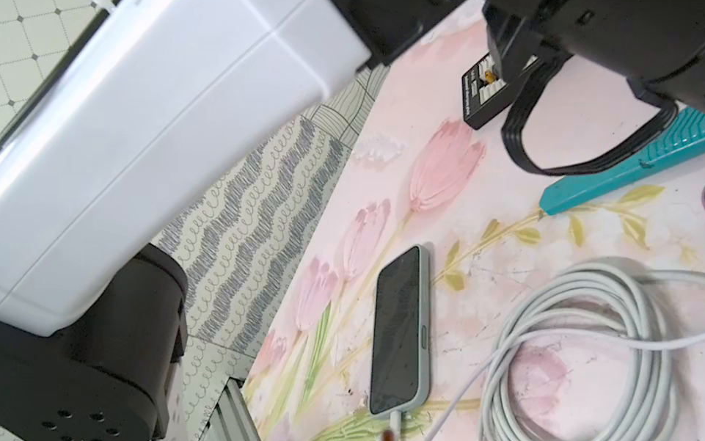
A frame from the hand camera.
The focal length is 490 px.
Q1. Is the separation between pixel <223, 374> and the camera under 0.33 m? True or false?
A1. False

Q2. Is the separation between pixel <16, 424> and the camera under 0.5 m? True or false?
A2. True

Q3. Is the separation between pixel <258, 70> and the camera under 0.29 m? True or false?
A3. True

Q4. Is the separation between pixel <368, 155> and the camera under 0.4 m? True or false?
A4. False

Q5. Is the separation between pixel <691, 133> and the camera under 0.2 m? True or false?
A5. False

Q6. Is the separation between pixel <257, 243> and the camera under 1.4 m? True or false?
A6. True

